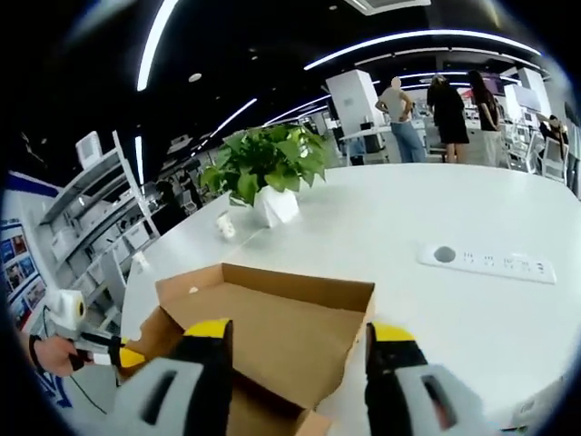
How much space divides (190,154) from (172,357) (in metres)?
6.671

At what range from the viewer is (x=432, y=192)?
43.7 cm

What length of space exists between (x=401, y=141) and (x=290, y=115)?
4518 mm

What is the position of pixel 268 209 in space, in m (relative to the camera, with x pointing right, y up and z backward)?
(-0.087, 0.071, -0.540)

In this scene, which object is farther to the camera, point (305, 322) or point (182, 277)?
point (182, 277)

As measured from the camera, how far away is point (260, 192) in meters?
0.499

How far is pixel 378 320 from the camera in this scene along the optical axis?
0.710 feet

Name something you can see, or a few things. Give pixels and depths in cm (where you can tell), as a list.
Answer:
- power strip (486,264)
- box (272,327): 20.0 cm

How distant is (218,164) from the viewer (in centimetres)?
38.7

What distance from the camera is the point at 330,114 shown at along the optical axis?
5050mm

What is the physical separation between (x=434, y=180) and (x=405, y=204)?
20.6 cm

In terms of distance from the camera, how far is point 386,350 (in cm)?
7.1

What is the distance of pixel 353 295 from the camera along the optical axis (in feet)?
0.736

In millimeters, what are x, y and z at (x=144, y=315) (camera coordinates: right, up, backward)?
(-444, -235, -381)

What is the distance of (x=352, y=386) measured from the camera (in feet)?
0.500

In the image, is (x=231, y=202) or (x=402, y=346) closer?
(x=402, y=346)

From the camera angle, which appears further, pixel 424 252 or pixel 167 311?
pixel 424 252

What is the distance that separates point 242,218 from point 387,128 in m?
3.048
